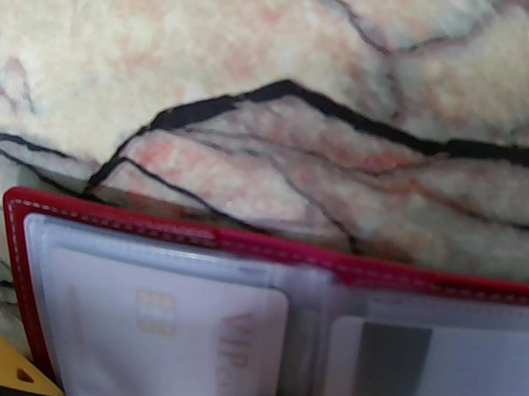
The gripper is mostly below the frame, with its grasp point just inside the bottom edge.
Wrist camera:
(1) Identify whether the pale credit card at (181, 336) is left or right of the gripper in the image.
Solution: Left
